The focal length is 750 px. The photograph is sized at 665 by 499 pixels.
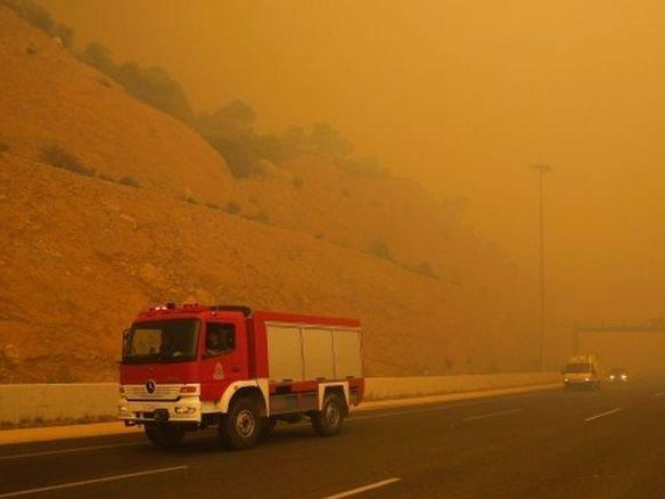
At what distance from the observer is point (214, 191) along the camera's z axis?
2430 inches

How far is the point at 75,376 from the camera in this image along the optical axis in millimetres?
30081

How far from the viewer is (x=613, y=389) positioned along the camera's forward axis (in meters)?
46.3

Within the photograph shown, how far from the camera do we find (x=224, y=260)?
47987 mm

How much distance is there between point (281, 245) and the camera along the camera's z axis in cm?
5754

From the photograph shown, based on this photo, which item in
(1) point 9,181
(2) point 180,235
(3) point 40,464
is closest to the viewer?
(3) point 40,464

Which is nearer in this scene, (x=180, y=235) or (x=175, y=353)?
(x=175, y=353)

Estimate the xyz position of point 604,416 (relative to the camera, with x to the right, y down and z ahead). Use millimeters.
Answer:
(8513, 5233, 23001)

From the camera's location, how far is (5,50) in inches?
2158

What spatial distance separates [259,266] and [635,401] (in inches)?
1083

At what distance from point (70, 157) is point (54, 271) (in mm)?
14192

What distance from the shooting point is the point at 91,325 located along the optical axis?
33371 mm

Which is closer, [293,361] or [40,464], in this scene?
[40,464]

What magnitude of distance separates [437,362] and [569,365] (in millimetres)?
20822

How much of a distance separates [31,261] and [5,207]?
3.57 metres

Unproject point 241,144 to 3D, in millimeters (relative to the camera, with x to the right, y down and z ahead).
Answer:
(-9562, -11158, 79564)

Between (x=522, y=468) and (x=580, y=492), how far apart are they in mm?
2204

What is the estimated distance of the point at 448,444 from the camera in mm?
15370

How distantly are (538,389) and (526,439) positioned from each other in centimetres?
3308

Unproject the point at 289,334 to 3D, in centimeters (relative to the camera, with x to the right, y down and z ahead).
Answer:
(-97, 194, 1712)

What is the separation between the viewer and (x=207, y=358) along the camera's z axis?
583 inches

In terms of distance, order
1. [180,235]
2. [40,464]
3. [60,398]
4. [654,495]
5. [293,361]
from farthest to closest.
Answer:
[180,235], [60,398], [293,361], [40,464], [654,495]

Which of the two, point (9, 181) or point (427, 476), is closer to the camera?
point (427, 476)
